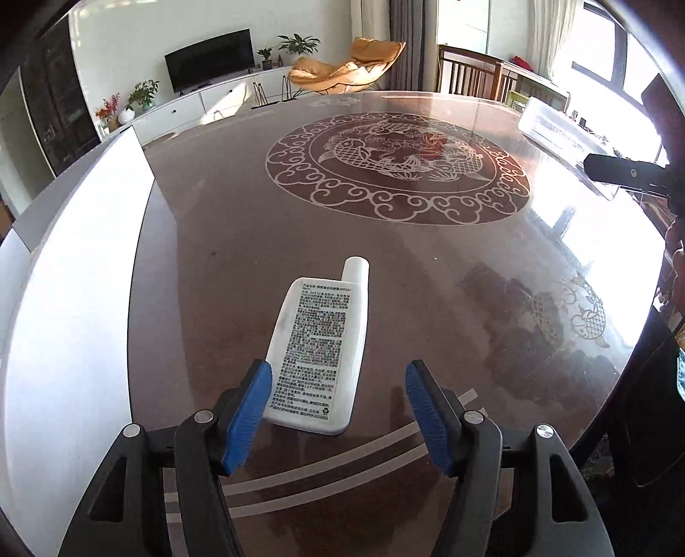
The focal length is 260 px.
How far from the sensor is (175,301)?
174 mm

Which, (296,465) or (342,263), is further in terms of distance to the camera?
(342,263)

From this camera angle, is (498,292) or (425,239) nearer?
(498,292)

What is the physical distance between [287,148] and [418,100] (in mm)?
410

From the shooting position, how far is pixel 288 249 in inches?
7.72

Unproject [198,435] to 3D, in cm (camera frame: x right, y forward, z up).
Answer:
(-4.1, 6.3, -4.1)

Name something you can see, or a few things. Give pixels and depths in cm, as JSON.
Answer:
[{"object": "bench", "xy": [428, 274], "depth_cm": 17.8}, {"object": "white bottle", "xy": [319, 347], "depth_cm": 13.3}]

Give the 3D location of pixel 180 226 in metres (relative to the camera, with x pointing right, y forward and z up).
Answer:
(-0.156, 0.226, 0.072)

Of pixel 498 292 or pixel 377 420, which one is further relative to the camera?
pixel 498 292

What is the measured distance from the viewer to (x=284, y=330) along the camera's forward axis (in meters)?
0.140

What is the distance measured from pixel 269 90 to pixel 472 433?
2.977 metres

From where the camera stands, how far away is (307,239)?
0.201m

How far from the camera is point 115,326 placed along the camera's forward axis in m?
0.148

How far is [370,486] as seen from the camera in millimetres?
107

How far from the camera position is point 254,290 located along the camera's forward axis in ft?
0.578

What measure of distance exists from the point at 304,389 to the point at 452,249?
0.496 feet

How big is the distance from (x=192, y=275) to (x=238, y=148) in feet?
0.797

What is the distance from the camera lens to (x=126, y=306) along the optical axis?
172mm
